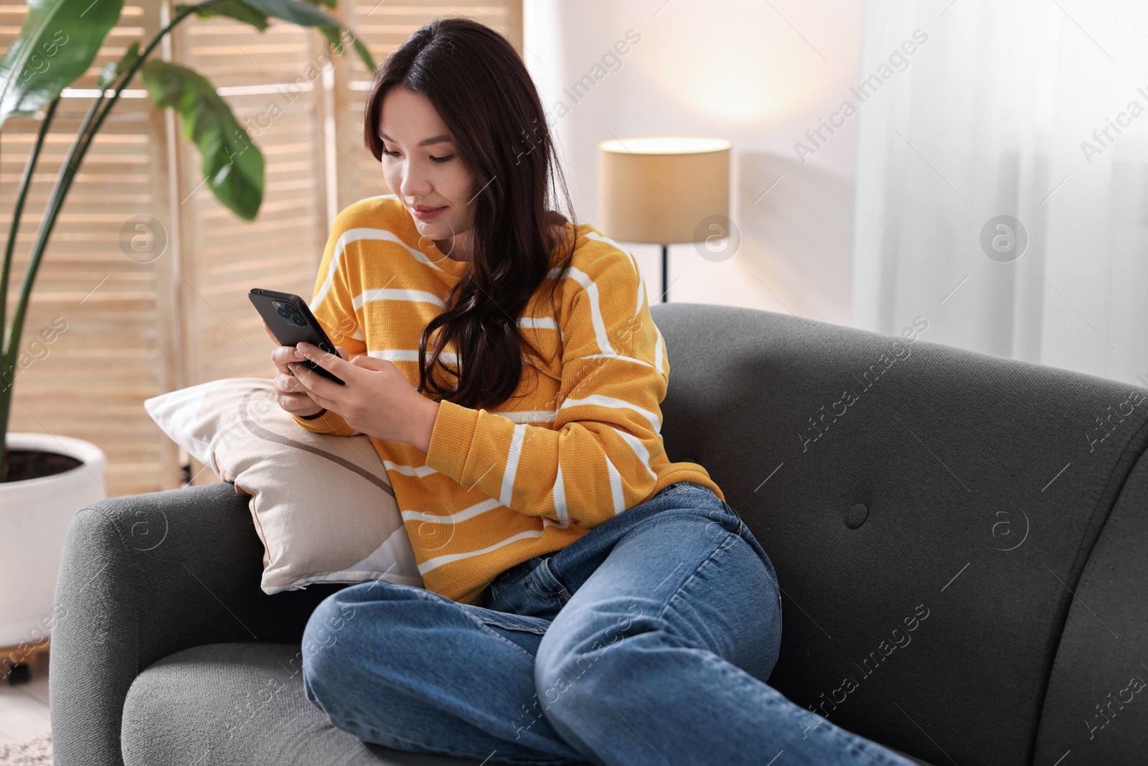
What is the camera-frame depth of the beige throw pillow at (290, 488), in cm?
131.2
